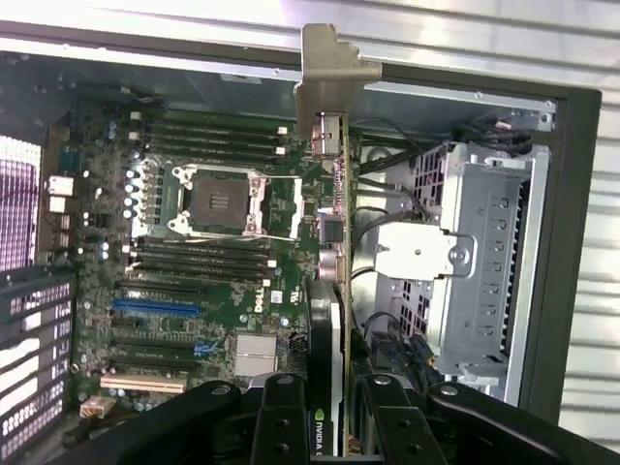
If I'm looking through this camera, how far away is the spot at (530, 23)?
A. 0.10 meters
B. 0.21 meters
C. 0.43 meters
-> C
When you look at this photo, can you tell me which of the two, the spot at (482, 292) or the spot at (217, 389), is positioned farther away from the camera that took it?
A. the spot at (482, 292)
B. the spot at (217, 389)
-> A
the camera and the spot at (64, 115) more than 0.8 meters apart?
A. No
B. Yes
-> A
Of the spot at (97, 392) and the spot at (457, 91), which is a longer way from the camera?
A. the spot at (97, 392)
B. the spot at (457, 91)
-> A
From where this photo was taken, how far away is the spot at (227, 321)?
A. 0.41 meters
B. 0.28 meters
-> A
